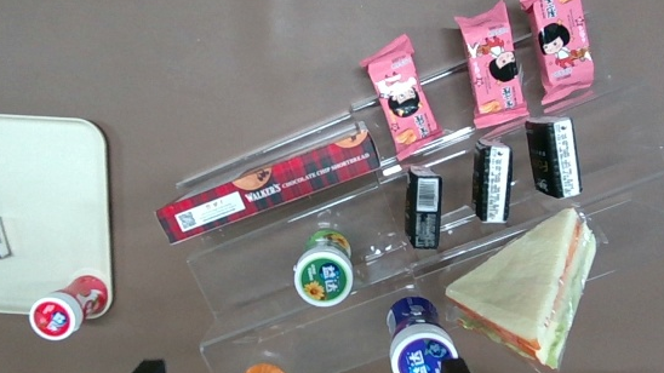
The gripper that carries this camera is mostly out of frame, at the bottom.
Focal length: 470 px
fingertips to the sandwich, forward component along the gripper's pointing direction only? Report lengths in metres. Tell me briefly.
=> The sandwich is 0.219 m ahead.
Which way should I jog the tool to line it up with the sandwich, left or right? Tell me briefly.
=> Right, judging by the image.
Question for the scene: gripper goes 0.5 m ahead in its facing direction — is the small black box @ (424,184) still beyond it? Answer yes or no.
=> no
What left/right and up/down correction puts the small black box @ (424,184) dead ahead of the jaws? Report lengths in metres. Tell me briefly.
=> You'd go 0.091 m to the right and 0.033 m up.
